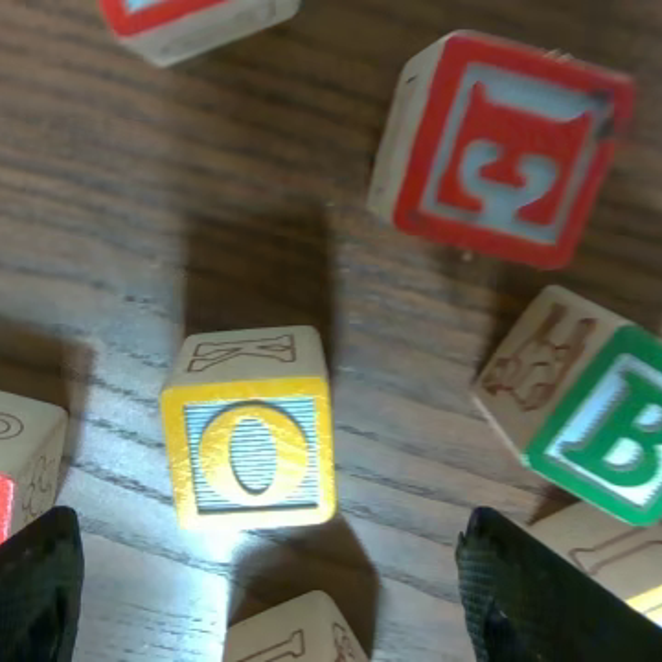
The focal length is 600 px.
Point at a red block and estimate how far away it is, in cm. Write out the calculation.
Position in the image: (501, 148)
Edges: (471, 248), (528, 46)
Span in the image = √((528 − 471)² + (248 − 46)²) = 210 px
Actual span ≈ 3.0 cm
Depth = focal length × actual span ÷ span in the image = 600 × 3.0 ÷ 210 = 8.6 cm
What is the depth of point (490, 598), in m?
0.079
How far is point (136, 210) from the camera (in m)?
0.123
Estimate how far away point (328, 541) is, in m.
0.145
